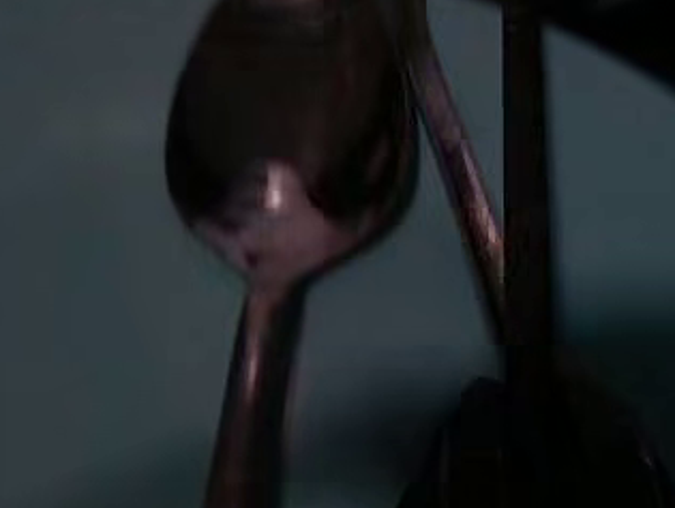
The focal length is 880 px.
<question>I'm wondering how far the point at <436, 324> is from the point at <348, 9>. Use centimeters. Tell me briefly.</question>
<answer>The point at <436, 324> lies at a distance from the point at <348, 9> of about 4.7 centimetres.</answer>
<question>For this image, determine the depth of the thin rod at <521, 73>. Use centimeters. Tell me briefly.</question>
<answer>Measured from the camera, the thin rod at <521, 73> is 12.8 centimetres away.</answer>
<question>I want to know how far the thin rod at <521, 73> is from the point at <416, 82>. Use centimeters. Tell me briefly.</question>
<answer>The 3D distance between the thin rod at <521, 73> and the point at <416, 82> comes to 1.6 centimetres.</answer>
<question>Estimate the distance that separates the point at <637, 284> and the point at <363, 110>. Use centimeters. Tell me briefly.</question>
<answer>A string stretched from the point at <637, 284> to the point at <363, 110> would measure 4.5 centimetres.</answer>
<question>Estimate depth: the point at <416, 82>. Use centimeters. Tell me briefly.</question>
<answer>The point at <416, 82> is at a depth of 13.0 centimetres.</answer>
